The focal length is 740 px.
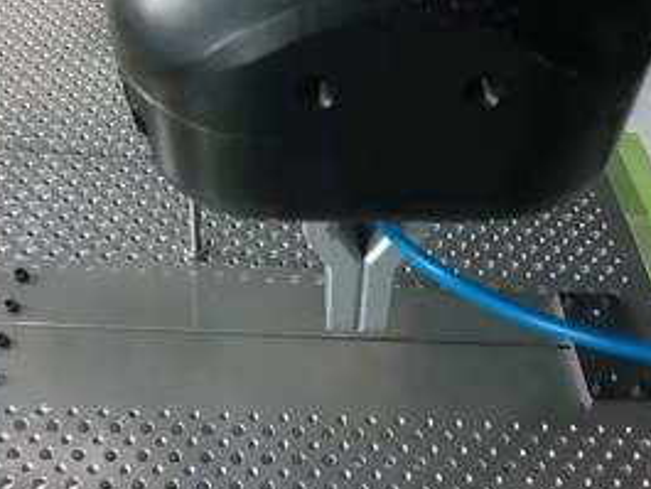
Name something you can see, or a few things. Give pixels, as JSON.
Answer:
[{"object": "blue cable", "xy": [561, 323]}]

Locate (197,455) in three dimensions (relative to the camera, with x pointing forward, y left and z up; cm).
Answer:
(47.6, 8.2, -13.6)

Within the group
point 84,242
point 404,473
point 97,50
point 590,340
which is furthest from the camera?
point 97,50

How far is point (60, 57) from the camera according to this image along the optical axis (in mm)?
749

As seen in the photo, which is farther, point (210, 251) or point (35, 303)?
point (210, 251)

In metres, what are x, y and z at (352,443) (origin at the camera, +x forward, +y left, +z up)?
(0.494, -0.018, -0.132)

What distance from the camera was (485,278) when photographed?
610mm

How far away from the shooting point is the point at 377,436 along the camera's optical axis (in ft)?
1.641

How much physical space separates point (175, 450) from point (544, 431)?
0.251 meters

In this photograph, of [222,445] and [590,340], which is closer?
[590,340]

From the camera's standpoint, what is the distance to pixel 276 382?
0.521 m

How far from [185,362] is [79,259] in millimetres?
128

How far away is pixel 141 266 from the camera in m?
0.577

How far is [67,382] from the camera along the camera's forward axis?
0.501 m

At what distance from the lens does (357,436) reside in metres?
0.502

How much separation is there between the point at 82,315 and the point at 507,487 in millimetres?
318

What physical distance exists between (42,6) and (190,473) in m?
0.569

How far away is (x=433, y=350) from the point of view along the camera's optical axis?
1.822ft
